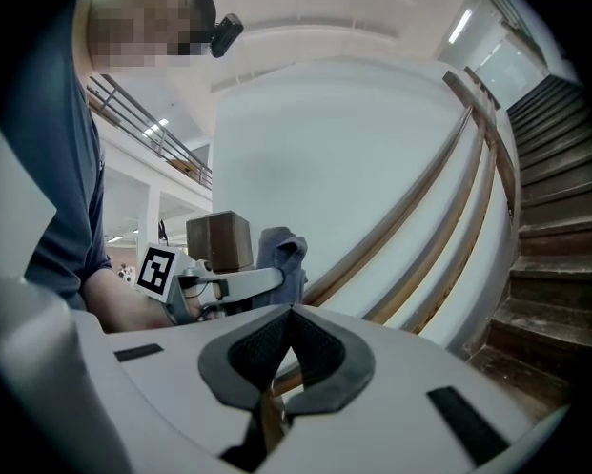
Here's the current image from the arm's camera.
Question: How far away from the viewer does the cloth near [283, 258] sit in centimetres? Digits only.
Answer: 18.6

Question: How far does the camera sit from the spot at pixel [255, 221] in centimetres? Digits only.
Answer: 49.3

Question: The spot at pixel [329, 188] farther than the spot at pixel [250, 287] by in centimetres? Digits only.
Answer: 32.5

Question: need distance the spot at pixel [250, 287] to the cloth near [283, 258]
Use centimetres. Digits only.
Answer: 5.5

